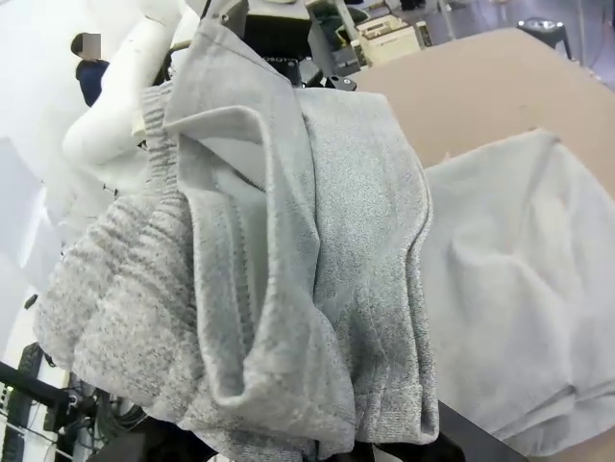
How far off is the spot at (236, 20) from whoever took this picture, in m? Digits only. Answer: 0.22
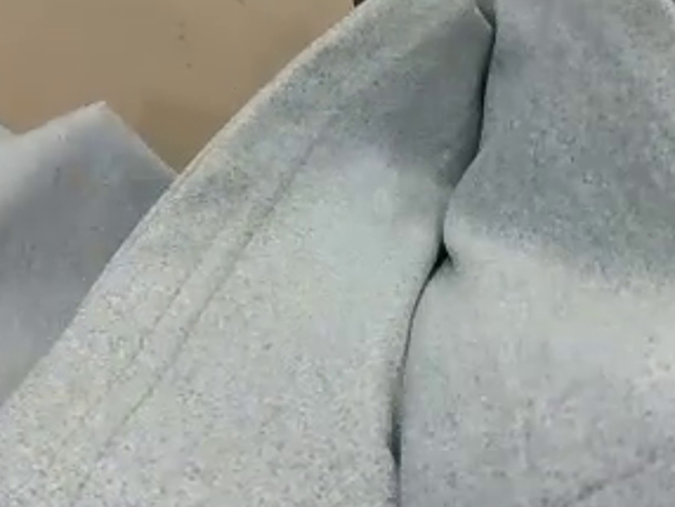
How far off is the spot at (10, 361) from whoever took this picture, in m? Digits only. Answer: 0.31
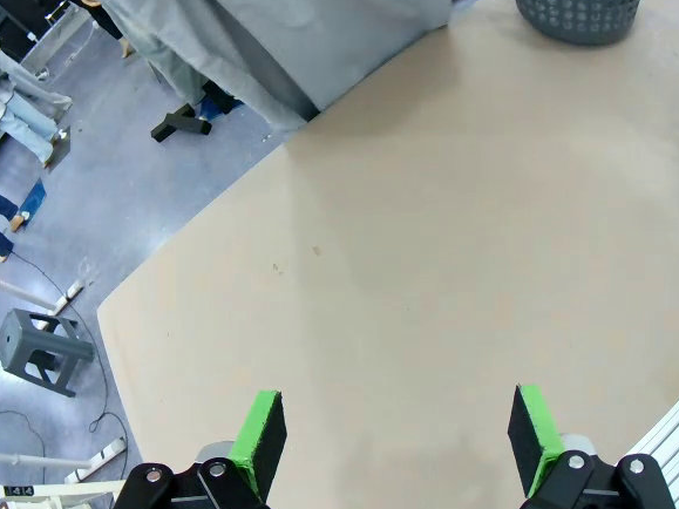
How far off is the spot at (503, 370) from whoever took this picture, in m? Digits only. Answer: 0.39
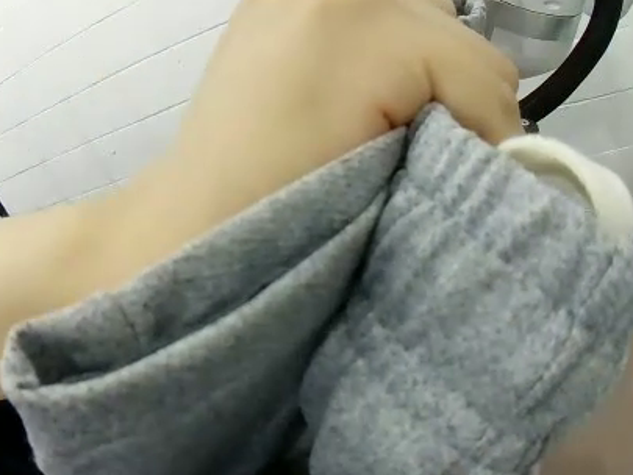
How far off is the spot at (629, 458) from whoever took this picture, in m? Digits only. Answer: 0.43
